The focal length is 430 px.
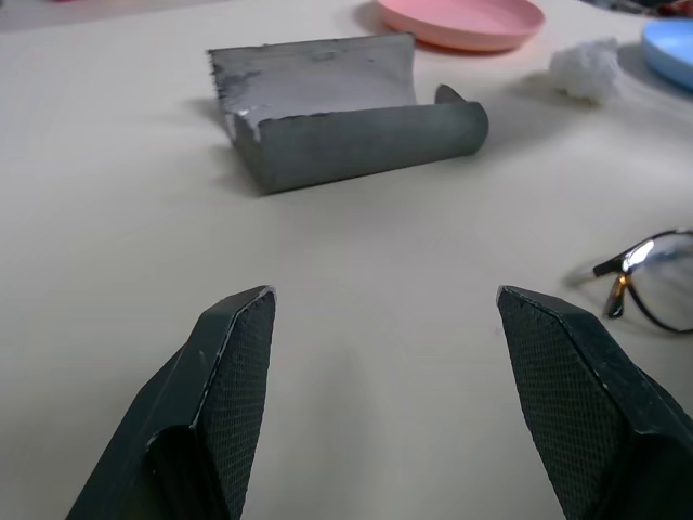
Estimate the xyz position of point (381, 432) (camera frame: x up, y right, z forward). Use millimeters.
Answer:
(-59, 12, 148)

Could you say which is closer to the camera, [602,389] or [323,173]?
[602,389]

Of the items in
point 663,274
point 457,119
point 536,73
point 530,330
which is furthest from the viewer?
point 536,73

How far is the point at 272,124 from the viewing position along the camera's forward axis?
0.222 meters

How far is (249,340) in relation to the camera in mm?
82

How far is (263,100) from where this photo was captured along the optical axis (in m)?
0.303

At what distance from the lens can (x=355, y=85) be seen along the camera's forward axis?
324mm

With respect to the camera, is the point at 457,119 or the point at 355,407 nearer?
the point at 355,407

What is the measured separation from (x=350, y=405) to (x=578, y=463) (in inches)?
3.83

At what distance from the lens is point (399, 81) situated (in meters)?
0.338

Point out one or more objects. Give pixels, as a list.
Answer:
- light blue plate (671, 44)

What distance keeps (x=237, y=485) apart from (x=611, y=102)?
433 millimetres

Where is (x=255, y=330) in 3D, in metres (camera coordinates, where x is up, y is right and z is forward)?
(-0.014, -0.018, 0.087)

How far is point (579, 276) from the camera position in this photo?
218 mm

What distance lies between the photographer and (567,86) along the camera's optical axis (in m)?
0.374

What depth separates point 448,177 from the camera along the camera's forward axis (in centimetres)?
27.4

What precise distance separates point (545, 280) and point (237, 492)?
0.618 feet

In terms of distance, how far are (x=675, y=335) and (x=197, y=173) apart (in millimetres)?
261
